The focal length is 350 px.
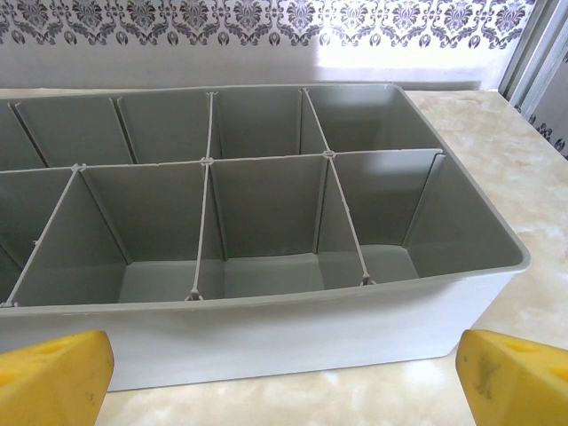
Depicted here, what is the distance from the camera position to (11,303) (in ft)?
0.382

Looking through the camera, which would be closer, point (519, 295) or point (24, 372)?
point (24, 372)

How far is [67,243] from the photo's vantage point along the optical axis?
0.502 feet

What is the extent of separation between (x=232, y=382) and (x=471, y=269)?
0.420 ft

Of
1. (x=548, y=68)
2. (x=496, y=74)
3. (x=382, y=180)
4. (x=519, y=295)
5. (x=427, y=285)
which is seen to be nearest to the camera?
(x=427, y=285)

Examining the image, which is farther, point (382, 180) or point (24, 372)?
point (382, 180)

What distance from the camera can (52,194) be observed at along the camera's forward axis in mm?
169

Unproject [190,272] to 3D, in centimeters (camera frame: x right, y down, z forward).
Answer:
(-5.8, 3.4, 21.7)

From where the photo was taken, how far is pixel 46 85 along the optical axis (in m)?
0.434

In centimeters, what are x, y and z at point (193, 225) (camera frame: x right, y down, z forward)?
(-5.2, 0.5, 20.0)

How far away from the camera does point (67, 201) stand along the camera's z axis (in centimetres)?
15.4

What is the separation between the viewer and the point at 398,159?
181mm

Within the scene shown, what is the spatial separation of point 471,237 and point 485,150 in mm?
210

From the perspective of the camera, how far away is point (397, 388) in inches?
6.76

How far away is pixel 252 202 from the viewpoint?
0.625 ft

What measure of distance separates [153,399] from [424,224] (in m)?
0.172

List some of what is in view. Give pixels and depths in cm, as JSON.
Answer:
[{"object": "grey tray", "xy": [266, 333], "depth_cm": 13.4}]

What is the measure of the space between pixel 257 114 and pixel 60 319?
6.36 inches
